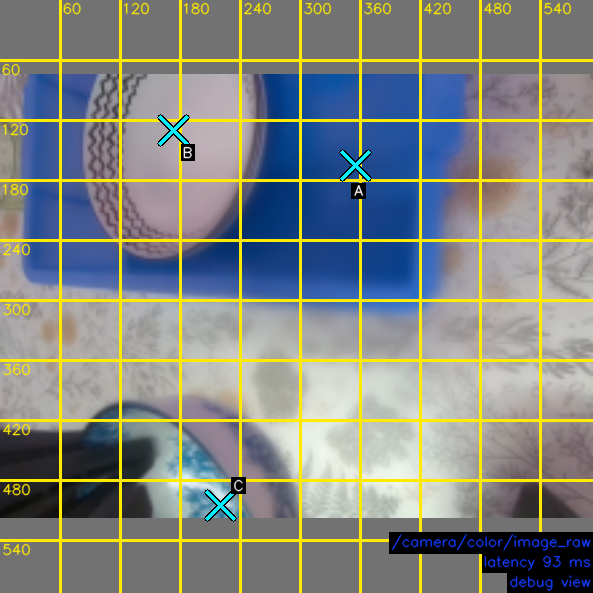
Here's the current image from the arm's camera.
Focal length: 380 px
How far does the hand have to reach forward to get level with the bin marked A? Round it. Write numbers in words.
Twenty-five centimetres.
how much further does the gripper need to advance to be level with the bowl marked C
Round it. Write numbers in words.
Seven centimetres.
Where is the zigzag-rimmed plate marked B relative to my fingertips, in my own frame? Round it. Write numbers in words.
Left: fifteen centimetres; up: five centimetres; forward: thirty-three centimetres.
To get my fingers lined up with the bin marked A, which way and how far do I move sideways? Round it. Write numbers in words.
Right: two centimetres.
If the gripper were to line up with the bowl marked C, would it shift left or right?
Left.
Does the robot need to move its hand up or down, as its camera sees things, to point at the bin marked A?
Up.
